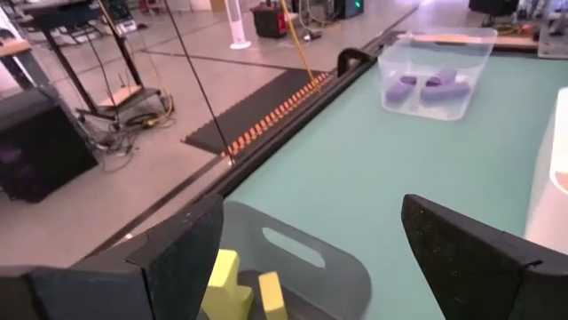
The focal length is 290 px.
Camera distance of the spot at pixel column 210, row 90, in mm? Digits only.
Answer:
2880
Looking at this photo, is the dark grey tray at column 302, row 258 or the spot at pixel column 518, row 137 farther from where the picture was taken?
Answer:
spot at pixel column 518, row 137
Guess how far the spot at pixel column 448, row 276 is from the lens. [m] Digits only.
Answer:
0.081
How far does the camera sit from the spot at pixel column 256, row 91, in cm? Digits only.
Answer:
272.4
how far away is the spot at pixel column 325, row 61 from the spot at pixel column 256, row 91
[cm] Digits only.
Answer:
89.9
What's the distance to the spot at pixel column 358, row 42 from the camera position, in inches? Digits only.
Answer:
135.2
